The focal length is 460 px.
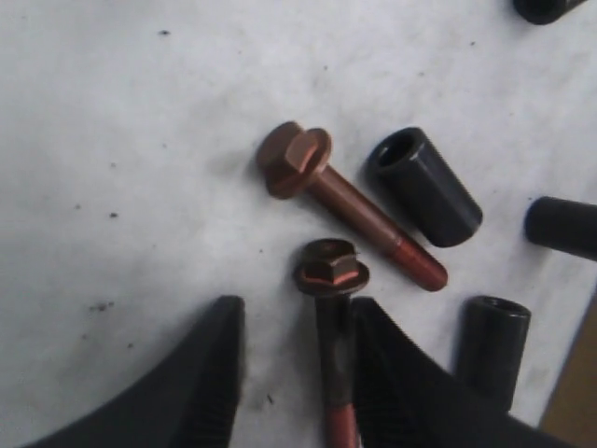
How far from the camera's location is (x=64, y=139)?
96 millimetres

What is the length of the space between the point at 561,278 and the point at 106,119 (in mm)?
162

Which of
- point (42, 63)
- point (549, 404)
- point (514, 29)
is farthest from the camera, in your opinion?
point (549, 404)

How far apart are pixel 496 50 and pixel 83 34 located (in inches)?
4.46

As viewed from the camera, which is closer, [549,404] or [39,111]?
[39,111]

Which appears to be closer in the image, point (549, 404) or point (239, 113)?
point (239, 113)

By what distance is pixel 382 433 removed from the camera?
8.5 centimetres

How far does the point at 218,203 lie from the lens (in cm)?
11.1

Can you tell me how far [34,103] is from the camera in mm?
92

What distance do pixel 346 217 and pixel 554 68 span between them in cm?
9.1

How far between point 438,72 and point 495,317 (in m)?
0.078

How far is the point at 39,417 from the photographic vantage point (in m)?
0.103

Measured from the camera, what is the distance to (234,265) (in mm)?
116

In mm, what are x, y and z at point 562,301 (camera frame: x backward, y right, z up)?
(-173, 99, -37)

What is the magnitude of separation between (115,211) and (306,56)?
0.059 m

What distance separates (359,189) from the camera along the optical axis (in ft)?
0.417

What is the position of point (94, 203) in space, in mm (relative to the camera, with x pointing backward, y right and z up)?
(-100, -44, 0)

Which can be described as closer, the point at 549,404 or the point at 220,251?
the point at 220,251

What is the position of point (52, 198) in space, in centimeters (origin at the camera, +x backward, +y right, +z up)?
(-9.7, -5.2, 0.1)

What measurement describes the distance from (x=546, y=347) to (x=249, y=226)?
12.9 centimetres

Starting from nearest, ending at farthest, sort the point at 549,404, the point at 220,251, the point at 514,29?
1. the point at 220,251
2. the point at 514,29
3. the point at 549,404

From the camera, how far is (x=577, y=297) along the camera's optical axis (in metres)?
0.176

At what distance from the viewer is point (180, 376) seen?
7.9 cm
